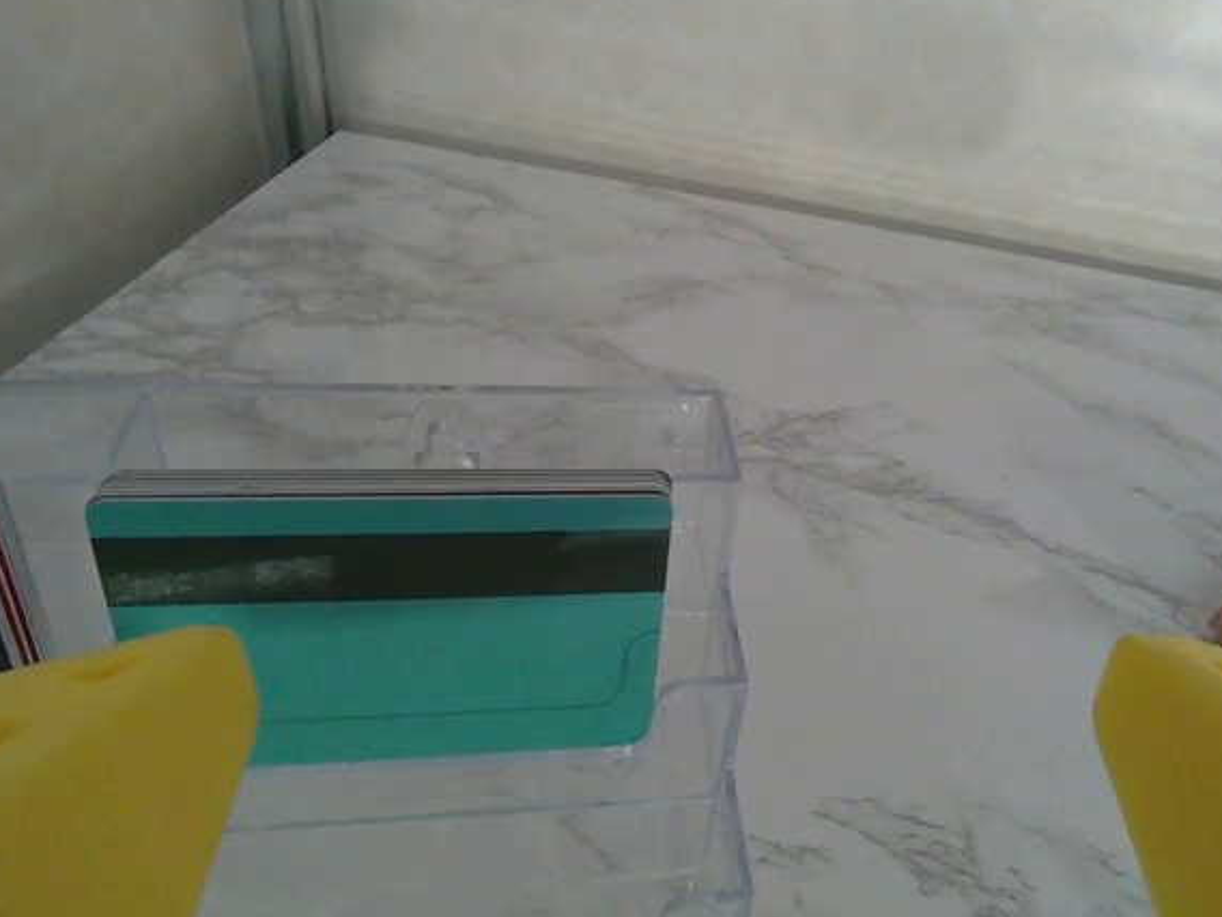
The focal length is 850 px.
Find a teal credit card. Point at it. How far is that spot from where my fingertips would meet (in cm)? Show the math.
Where the fingertips would meet: pixel (674, 676), depth ≈ 9.5 cm
Teal credit card: pixel (461, 612), depth ≈ 12.6 cm
Forward = object depth - fingertip depth = 12.6 - 9.5 = 3.1 cm
Right of the fingertips ≈ -3.2 cm
Down from the fingertips ≈ 0.0 cm
Total distance = √(forward² + right² + down²) = √(3.1² + (-3.2)² + 0.0²) = 4.5 cm
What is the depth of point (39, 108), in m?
0.33
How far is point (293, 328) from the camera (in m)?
0.32
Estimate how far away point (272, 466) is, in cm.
26.5
